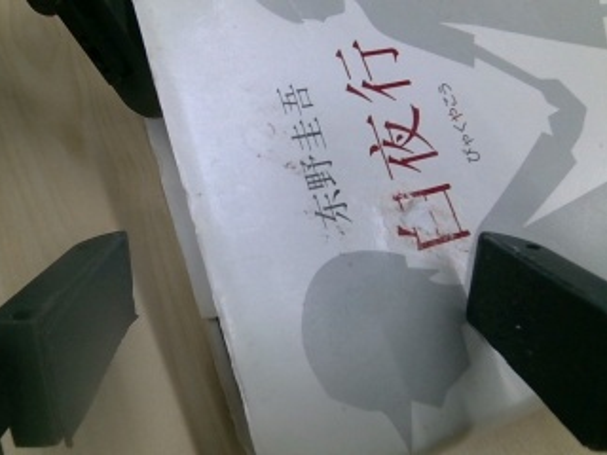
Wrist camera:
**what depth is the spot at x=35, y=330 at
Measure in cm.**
Depth: 5.4 centimetres.

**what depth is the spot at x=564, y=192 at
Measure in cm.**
10.7 centimetres, roughly.

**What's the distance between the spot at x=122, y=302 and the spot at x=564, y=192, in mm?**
Estimated: 106 millimetres.

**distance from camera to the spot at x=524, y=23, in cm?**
Approximately 12.1 centimetres.

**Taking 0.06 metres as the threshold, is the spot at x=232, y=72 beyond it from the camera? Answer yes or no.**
yes

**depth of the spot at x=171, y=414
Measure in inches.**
Around 4.7 inches.

